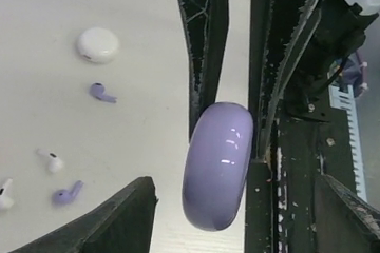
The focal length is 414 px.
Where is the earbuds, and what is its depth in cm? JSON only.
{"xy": [66, 192], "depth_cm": 41.6}
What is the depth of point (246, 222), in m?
0.480
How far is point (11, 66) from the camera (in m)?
0.466
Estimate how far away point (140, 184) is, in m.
0.132
